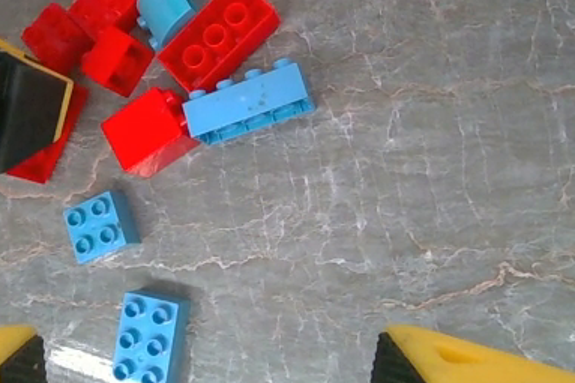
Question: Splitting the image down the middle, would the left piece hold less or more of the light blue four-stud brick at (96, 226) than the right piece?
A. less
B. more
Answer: B

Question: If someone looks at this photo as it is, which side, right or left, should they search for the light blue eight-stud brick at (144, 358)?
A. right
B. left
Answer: B

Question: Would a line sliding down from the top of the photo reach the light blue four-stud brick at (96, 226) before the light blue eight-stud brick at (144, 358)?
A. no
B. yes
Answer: B

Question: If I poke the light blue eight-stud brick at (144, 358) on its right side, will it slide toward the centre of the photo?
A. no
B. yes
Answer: A

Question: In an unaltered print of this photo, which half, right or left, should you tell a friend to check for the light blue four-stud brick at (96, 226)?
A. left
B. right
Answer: A

